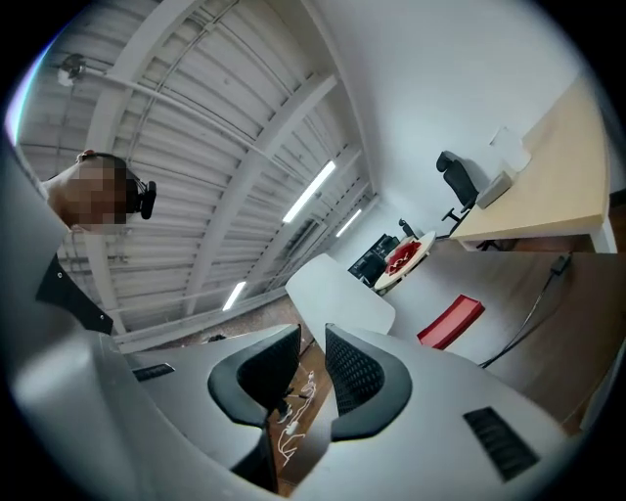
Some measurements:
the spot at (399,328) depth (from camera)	2.0 feet
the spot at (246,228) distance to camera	9.5 feet
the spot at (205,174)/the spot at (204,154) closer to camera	the spot at (204,154)
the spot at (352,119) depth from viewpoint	6.5 feet
